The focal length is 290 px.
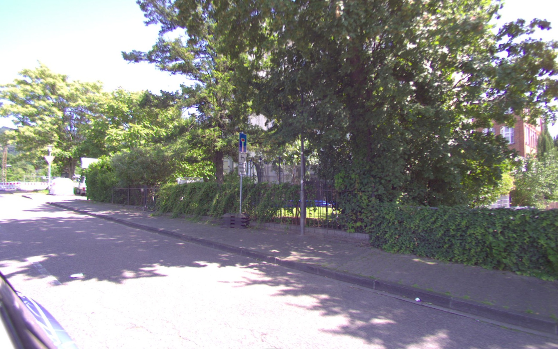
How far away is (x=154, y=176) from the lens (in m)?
15.7

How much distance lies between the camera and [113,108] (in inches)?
1038

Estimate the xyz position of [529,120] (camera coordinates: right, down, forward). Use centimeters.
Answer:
(697, -139, 792)

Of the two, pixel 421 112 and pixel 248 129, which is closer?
pixel 421 112

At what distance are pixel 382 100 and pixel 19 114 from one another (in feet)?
121

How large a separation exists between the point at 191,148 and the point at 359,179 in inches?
327

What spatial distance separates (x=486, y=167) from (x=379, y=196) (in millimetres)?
4456

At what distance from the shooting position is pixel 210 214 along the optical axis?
32.7 ft

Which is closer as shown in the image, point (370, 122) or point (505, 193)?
point (370, 122)

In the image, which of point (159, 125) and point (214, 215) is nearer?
point (214, 215)

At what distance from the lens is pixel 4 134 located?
103 ft

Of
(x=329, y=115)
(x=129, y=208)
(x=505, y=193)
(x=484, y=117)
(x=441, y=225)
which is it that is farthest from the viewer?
(x=129, y=208)

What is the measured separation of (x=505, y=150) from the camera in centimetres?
680

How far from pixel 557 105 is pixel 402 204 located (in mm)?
4868

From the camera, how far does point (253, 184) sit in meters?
9.38

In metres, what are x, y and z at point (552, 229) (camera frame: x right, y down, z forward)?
(4.37, 0.86, 4.56)

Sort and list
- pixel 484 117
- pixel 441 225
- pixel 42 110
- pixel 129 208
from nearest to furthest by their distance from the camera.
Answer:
1. pixel 441 225
2. pixel 484 117
3. pixel 129 208
4. pixel 42 110

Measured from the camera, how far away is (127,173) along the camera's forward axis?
15634 millimetres

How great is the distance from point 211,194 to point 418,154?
6980 mm

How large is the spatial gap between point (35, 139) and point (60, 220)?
25.7 m

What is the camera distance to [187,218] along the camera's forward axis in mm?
11315

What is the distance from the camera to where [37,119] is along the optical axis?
1161 inches

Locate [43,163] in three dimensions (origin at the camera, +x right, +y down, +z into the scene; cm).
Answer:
(-2547, -103, 3189)
